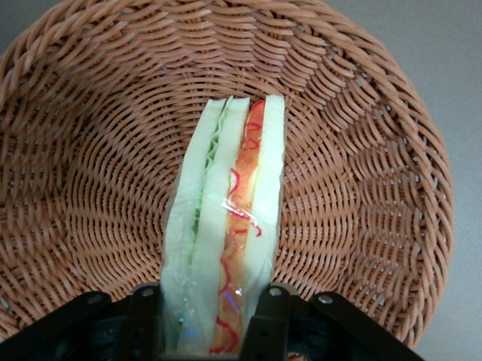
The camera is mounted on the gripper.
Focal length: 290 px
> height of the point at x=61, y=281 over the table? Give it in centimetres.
2.0 cm
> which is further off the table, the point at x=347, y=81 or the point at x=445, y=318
the point at x=347, y=81
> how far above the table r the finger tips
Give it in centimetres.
6.7 cm
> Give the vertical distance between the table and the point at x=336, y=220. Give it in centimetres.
1.6 cm
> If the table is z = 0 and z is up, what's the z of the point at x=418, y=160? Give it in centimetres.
5.6 cm
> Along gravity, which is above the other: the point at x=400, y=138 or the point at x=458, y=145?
the point at x=400, y=138
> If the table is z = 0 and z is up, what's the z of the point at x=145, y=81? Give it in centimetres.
1.6 cm
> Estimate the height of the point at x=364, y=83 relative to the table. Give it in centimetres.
5.2 cm
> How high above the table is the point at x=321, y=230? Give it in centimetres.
1.6 cm
